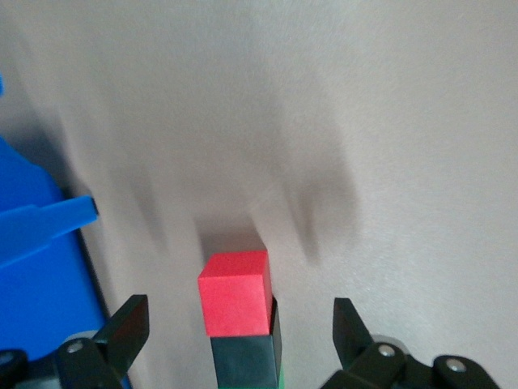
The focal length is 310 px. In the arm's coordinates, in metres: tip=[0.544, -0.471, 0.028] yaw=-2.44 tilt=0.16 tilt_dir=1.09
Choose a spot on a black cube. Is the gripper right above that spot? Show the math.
Black cube: pixel (243, 360)
Spot straight below the gripper: (241, 316)
Error right in the picture ≈ 0.002 m
Error up in the picture ≈ -0.020 m
Picture right, in the arm's axes = (cos(yaw), sin(yaw)) = (cos(-2.44), sin(-2.44)) = (-0.764, -0.645)
Picture up, in the arm's axes = (-sin(yaw), cos(yaw)) = (0.645, -0.764)
Move = error right · picture right + error up · picture up = 0.002 · (-0.764, -0.645) + (-0.020) · (0.645, -0.764) = (-0.014, 0.014) m
Target = tip + move = (0.544, -0.471) + (-0.014, 0.014) = (0.530, -0.457) m
Distance to move = √((-0.014)² + 0.014²) = 0.01980 m
Lined up (within 0.02 m)? 0.01980 < 0.02, so yes
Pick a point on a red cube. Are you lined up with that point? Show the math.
Red cube: pixel (235, 292)
Spot straight below the gripper: (241, 316)
Error right in the picture ≈ -0.001 m
Error up in the picture ≈ 0.016 m
Picture right, in the arm's axes = (cos(yaw), sin(yaw)) = (cos(-2.44), sin(-2.44)) = (-0.764, -0.645)
Picture up, in the arm's axes = (-sin(yaw), cos(yaw)) = (0.645, -0.764)
Move = error right · picture right + error up · picture up = -0.001 · (-0.764, -0.645) + 0.016 · (0.645, -0.764) = (0.011, -0.012) m
Target = tip + move = (0.544, -0.471) + (0.011, -0.012) = (0.555, -0.483) m
Distance to move = √(0.011² + (-0.012)²) = 0.016 m
Lined up (within 0.02 m)? 0.016 < 0.02, so yes
